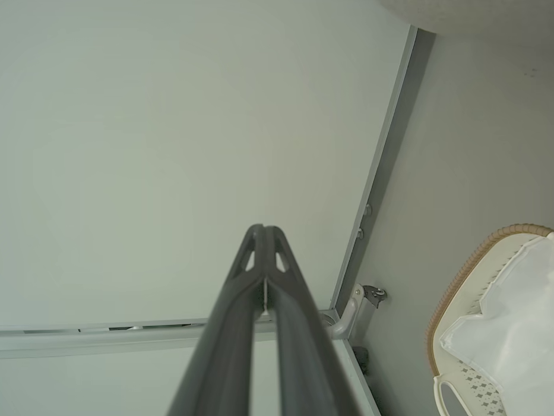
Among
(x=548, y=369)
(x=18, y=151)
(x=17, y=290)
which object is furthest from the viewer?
(x=17, y=290)

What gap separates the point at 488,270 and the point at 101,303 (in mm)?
1014

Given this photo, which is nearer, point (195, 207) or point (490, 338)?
point (490, 338)

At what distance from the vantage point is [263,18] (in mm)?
596

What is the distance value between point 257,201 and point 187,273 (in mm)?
326

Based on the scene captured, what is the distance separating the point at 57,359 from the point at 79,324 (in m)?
0.176

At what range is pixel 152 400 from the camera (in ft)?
2.264

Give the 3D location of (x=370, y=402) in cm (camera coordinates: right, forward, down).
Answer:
(26.0, 76.3, 53.6)

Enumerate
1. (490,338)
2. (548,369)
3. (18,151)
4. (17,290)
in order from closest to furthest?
1. (548,369)
2. (490,338)
3. (18,151)
4. (17,290)

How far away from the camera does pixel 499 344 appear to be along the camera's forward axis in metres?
0.435

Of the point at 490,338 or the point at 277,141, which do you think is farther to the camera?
the point at 277,141

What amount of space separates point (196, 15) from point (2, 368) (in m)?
1.041

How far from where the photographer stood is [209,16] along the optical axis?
578 mm

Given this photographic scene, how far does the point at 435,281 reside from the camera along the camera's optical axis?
683mm

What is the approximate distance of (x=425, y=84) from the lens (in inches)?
29.51

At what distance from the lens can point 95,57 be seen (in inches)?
22.51

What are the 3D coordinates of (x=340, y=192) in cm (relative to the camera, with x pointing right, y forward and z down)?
(17.7, 82.5, -4.4)

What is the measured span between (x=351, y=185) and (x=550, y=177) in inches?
16.55

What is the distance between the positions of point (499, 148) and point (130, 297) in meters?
1.018

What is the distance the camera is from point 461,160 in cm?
63.2

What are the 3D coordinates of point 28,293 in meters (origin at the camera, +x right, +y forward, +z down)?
(-0.770, 0.808, 0.263)

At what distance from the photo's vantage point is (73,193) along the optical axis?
0.685 metres
